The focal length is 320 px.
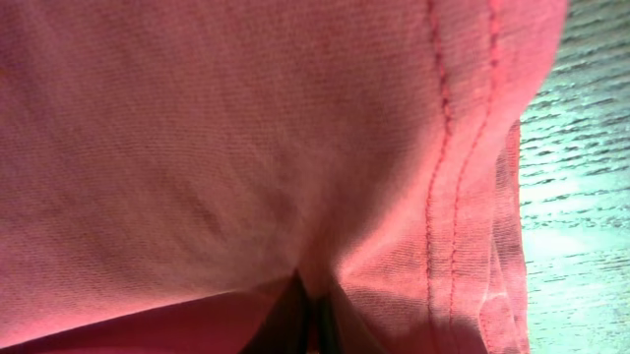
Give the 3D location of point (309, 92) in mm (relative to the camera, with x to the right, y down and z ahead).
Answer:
(-1, -18, 68)

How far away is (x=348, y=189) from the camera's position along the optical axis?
79 millimetres

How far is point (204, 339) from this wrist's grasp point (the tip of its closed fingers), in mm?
48

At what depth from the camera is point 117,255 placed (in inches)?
3.61

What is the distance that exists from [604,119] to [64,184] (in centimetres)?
13.1

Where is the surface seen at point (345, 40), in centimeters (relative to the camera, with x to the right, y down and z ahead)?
(0.6, -2.6, 6.2)

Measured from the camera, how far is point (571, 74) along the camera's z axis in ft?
0.22

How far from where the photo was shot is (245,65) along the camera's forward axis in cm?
6.6

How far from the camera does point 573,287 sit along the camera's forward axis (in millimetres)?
100

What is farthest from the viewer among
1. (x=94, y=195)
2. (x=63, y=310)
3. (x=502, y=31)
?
(x=63, y=310)

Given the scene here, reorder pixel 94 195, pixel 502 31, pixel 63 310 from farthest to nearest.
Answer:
pixel 63 310, pixel 94 195, pixel 502 31

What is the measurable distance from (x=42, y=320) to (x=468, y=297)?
0.459 ft

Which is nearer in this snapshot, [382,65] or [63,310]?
[382,65]

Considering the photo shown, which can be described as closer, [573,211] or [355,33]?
[355,33]

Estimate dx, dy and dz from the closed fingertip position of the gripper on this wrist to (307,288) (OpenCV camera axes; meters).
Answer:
(-0.001, -0.002, -0.003)

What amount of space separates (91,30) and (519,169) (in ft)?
0.34

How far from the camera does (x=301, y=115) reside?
0.232 ft

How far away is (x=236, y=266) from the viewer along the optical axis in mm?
95

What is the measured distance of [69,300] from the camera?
0.10 m

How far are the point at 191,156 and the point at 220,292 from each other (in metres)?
0.05

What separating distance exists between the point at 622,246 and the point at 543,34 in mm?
69

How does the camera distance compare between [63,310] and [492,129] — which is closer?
[492,129]

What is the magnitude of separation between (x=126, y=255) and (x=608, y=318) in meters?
0.15

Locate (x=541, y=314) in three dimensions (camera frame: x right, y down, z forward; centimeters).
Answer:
(7.8, 4.7, 10.8)

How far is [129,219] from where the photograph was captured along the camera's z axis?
86 mm

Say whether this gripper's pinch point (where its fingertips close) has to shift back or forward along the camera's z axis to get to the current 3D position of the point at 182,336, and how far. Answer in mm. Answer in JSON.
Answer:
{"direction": "forward", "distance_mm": 18}

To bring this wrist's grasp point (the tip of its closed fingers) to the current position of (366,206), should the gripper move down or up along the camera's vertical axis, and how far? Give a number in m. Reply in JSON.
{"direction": "up", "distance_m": 0.027}
